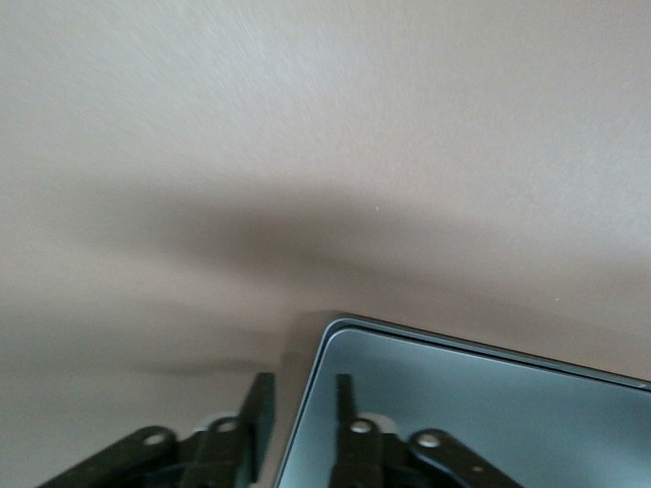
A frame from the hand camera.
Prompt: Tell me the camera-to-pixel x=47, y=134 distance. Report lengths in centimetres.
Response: 14.4 centimetres

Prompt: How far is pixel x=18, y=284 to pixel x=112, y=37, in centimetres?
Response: 10.3 centimetres

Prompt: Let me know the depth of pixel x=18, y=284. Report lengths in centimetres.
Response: 15.8 centimetres

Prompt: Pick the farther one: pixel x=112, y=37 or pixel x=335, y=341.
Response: pixel x=335, y=341

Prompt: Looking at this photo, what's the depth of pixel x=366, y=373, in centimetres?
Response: 18.5 centimetres

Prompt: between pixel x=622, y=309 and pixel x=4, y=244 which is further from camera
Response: pixel x=622, y=309

